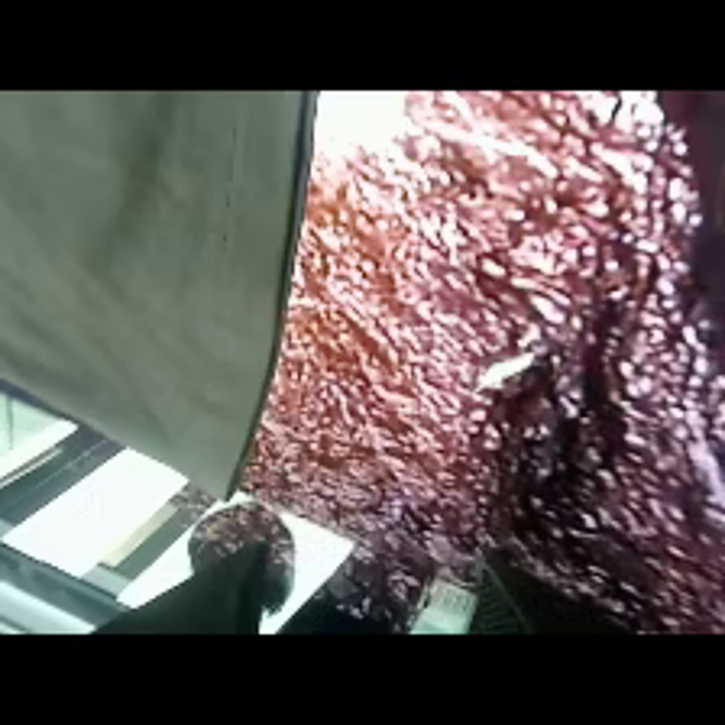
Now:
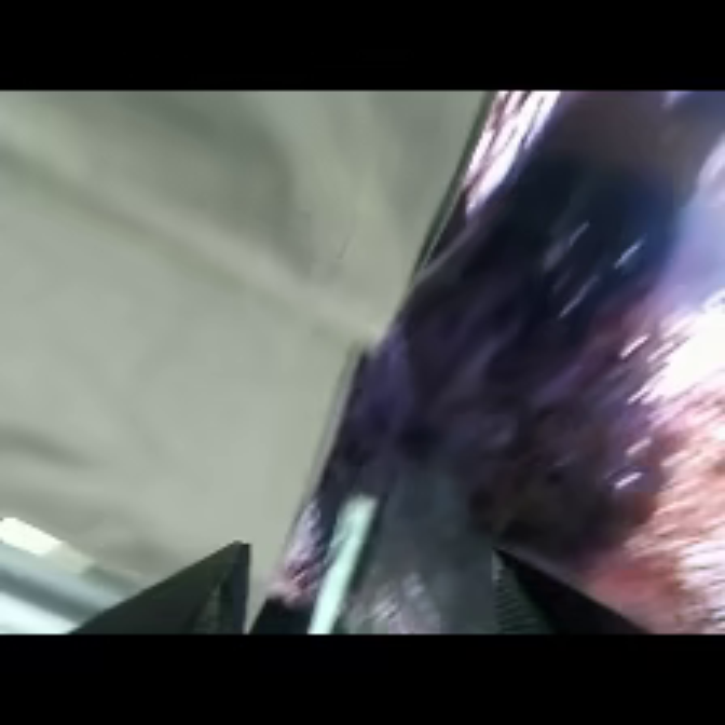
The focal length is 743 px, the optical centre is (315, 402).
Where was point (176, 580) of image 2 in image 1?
on the gripper
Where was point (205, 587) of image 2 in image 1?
on the gripper
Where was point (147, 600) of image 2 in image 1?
on the gripper
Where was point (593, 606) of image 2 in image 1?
on the gripper
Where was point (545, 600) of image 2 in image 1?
on the gripper
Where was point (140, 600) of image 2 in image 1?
on the gripper
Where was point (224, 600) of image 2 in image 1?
on the gripper
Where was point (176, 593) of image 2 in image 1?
on the gripper
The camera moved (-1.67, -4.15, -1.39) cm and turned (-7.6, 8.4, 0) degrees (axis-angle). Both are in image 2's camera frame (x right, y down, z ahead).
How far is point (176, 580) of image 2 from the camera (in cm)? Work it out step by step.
Match in image 1: it moves with the camera, so can't triangulate
Depth by eye ≈ 13.8 cm
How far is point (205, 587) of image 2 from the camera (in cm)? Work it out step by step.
Match in image 1: it moves with the camera, so can't triangulate
Depth by eye ≈ 13.6 cm
